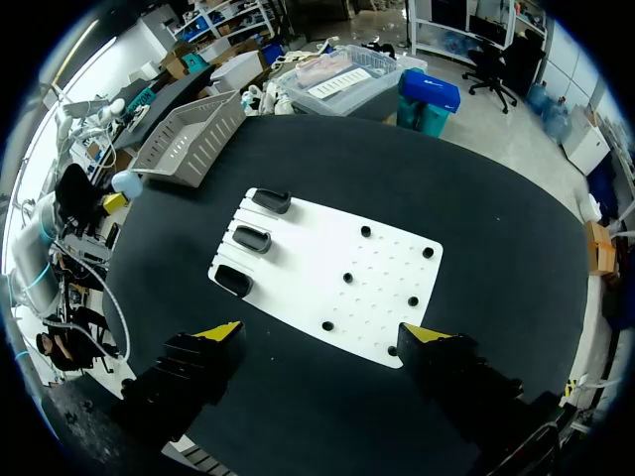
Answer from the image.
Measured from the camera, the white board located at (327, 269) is 25 cm away.
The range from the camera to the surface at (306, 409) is 21 cm.
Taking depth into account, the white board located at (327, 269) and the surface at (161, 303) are 33 cm apart.
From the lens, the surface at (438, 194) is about 26 cm away.
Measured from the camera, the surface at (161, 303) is 31 cm away.
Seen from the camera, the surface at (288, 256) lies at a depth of 27 cm.
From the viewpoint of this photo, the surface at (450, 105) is 78 cm away.
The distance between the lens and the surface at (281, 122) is 37 cm.
